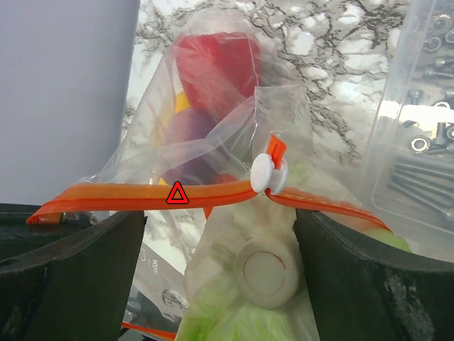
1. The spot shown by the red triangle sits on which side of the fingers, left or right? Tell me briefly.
The spot shown by the red triangle? left.
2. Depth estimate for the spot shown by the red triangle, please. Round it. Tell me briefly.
Its depth is about 0.11 m.
